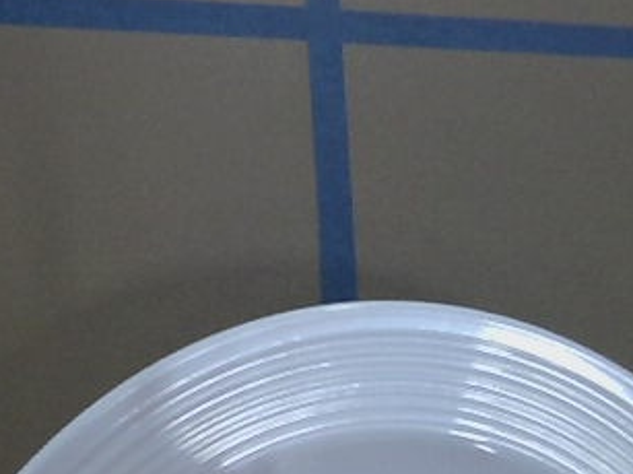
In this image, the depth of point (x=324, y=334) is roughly 196 mm.
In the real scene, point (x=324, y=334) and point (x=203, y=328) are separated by 36 mm, point to point.
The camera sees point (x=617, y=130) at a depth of 262 mm.
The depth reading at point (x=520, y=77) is 257 mm.
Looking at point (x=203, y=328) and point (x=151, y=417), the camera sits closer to point (x=151, y=417).
